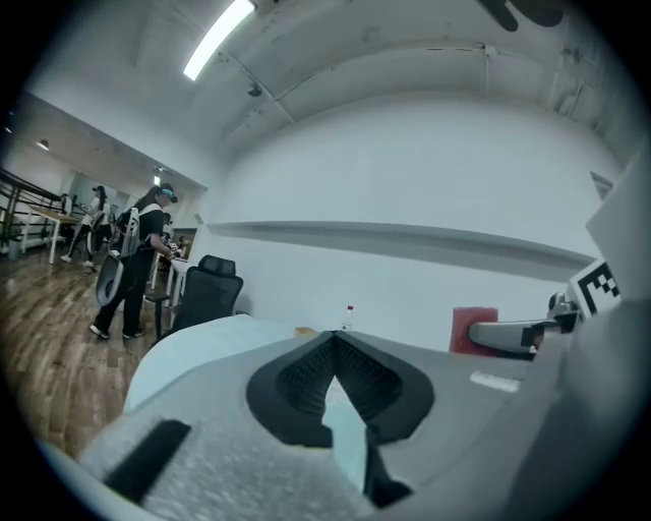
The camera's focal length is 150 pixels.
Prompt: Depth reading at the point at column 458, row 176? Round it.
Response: That's 71 centimeters.

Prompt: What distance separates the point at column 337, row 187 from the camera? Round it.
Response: 110 centimeters or so.

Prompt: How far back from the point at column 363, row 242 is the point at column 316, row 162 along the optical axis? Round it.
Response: Roughly 21 centimeters farther from the camera.

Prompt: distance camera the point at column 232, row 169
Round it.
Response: Around 240 centimeters.

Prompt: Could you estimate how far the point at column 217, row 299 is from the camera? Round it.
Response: The camera is 118 centimeters from the point at column 217, row 299.

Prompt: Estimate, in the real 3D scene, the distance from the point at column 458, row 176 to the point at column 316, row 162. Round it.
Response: 115 centimeters or so.

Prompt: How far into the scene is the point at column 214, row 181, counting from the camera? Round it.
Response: 239 centimeters from the camera.

